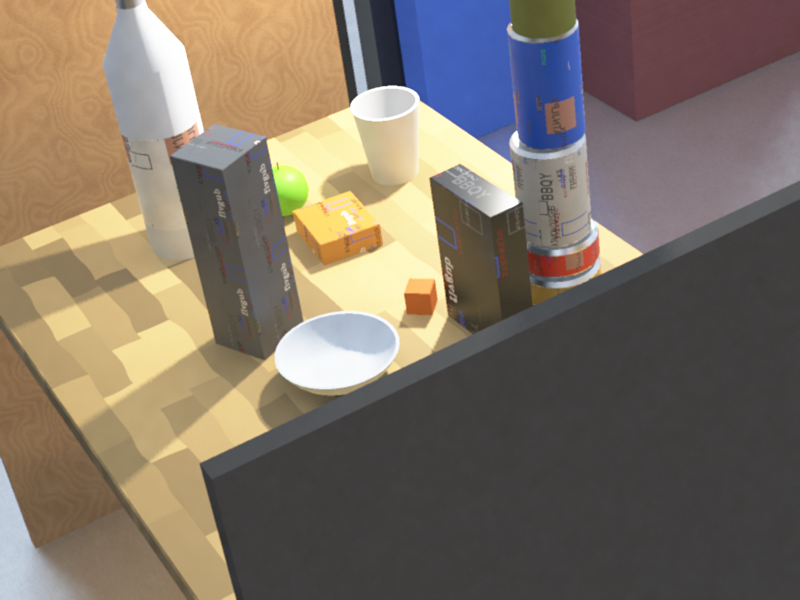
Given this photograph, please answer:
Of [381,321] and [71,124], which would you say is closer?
[381,321]

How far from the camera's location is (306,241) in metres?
1.749

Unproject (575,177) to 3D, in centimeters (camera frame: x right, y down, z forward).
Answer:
(17.0, -11.9, 151.5)

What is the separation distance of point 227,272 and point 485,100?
5.310 feet

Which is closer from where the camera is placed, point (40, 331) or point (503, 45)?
point (40, 331)

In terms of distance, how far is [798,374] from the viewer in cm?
130.8

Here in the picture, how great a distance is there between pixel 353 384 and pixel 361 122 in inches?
16.17

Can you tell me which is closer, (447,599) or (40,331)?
(447,599)

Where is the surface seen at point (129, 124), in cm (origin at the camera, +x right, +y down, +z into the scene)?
(-28.9, -18.7, 166.5)

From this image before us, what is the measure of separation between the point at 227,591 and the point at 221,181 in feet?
1.261

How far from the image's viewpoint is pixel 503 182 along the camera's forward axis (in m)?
1.805

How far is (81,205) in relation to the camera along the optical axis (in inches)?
82.01

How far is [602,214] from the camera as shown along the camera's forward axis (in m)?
2.836

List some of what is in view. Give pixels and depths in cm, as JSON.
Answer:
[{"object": "box", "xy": [480, 249], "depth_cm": 148.3}]

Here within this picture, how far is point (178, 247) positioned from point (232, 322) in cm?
20.3

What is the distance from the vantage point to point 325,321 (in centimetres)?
158.1

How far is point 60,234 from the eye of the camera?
72.31 inches

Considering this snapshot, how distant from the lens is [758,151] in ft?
9.654
